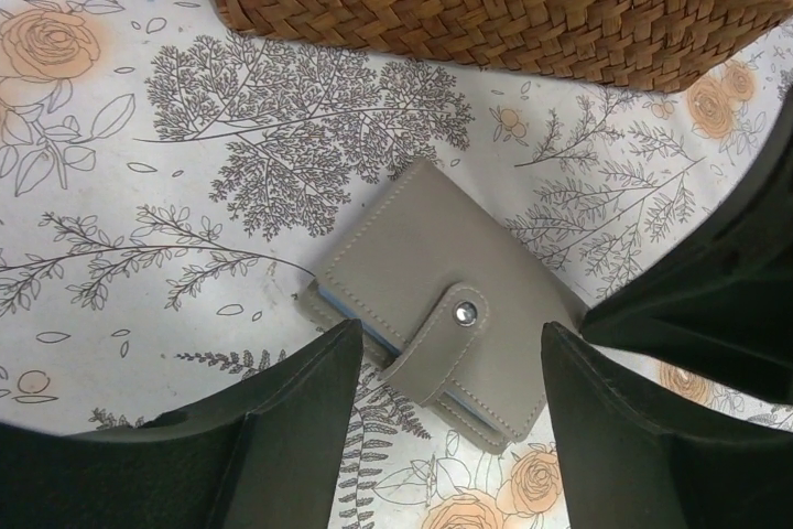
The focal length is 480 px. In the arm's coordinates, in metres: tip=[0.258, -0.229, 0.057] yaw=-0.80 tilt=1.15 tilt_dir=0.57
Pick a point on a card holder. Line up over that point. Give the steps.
Card holder: pixel (452, 297)
Going straight down, the gripper lands at: (424, 336)
Error right in the image ≈ 0.010 m
Error up in the image ≈ 0.015 m
Image right, in the arm's axes = (cos(yaw), sin(yaw)) = (cos(-0.80), sin(-0.80)) = (0.697, -0.717)
Image up, in the arm's axes = (-sin(yaw), cos(yaw)) = (0.717, 0.697)
Move = error right × image right + error up × image up = 0.010 × (0.697, -0.717) + 0.015 × (0.717, 0.697) = (0.018, 0.003) m
Goal = tip + move = (0.258, -0.229) + (0.018, 0.003) = (0.276, -0.226) m
Length of the move = √(0.018² + 0.003²) = 0.018 m
Lined up already (within 0.02 m)? 0.018 < 0.02, so yes
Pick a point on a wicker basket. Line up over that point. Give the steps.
Wicker basket: pixel (643, 44)
Going straight down, the gripper lands at: (424, 336)
Error right in the image ≈ 0.100 m
Error up in the image ≈ 0.141 m
Image right, in the arm's axes = (cos(yaw), sin(yaw)) = (cos(-0.80), sin(-0.80)) = (0.697, -0.717)
Image up, in the arm's axes = (-sin(yaw), cos(yaw)) = (0.717, 0.697)
Move = error right × image right + error up × image up = 0.100 × (0.697, -0.717) + 0.141 × (0.717, 0.697) = (0.171, 0.027) m
Goal = tip + move = (0.258, -0.229) + (0.171, 0.027) = (0.429, -0.202) m
Length of the move = √(0.171² + 0.027²) = 0.173 m
Lined up already (within 0.02 m)? 0.173 ≥ 0.02, so no
